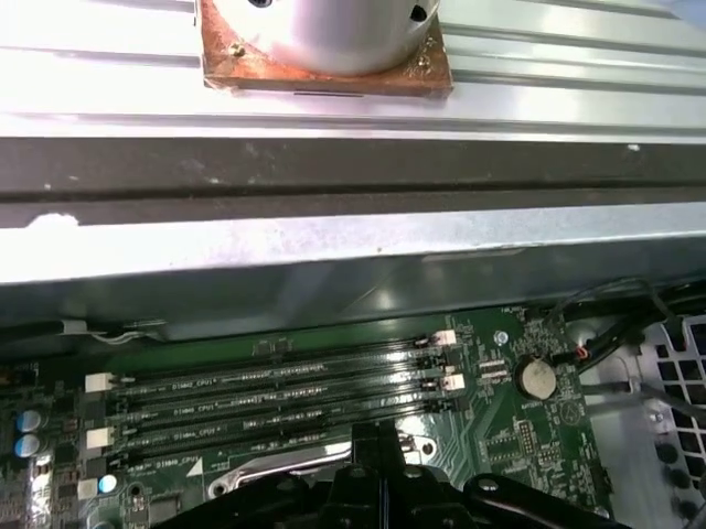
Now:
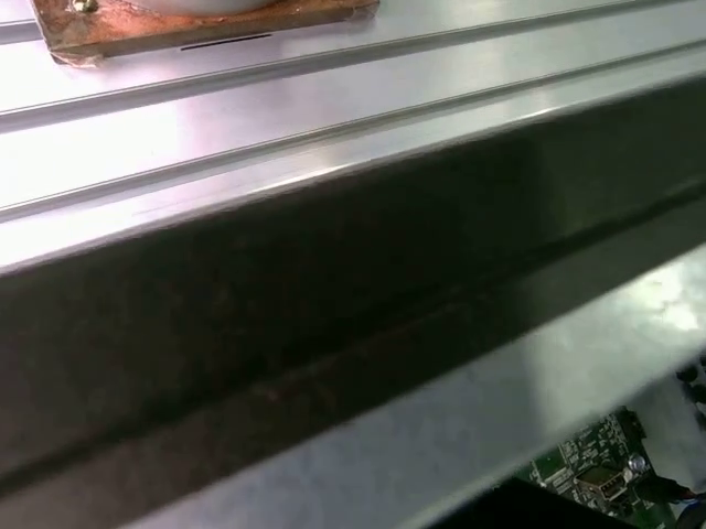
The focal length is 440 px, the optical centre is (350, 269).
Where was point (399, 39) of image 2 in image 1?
[463, 119]
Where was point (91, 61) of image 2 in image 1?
[229, 89]
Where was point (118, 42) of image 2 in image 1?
[252, 80]
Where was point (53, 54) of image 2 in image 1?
[205, 79]
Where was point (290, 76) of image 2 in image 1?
[371, 129]
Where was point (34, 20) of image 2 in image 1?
[198, 55]
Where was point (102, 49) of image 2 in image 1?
[239, 82]
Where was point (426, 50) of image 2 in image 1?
[483, 131]
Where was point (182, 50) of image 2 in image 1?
[295, 94]
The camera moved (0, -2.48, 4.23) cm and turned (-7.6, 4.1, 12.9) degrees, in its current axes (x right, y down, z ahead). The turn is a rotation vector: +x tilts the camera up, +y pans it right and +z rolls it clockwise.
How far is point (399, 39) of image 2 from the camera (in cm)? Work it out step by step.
In image 1: (463, 119)
Lens distortion: small
With the camera's turn undone = (463, 119) rotated by (7.6, -4.1, -12.9) degrees = (391, 34)
Shift in x = 391 - 399 = -8 px, too small to triangulate
Estimated depth ≈ 23.3 cm
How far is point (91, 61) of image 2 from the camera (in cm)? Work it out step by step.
In image 1: (229, 89)
Lens distortion: small
With the camera's turn undone = (229, 89) rotated by (7.6, -4.1, -12.9) degrees = (138, 50)
Shift in x = 138 - 91 = 47 px
Pixels from centre = 138 - 350 = -212 px
Depth = (focal length * move right - pixels from centre * move ahead) / shift = (440 * 0 - (-212) * 4.23) / 47 = (0 - (-896.76)) / 47 = 896.76 / 47 = 19.1 cm
